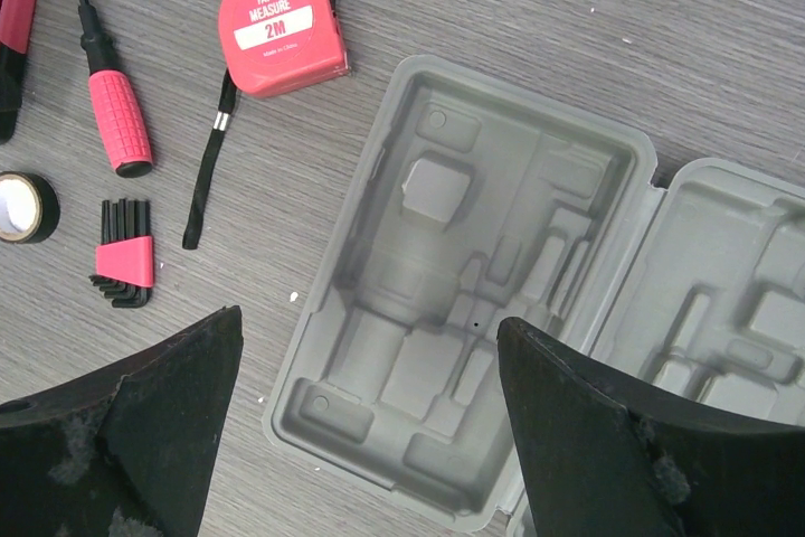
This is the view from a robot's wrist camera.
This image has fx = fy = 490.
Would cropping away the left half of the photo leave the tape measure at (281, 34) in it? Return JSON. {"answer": "no"}
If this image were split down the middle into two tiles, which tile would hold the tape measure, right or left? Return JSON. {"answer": "left"}
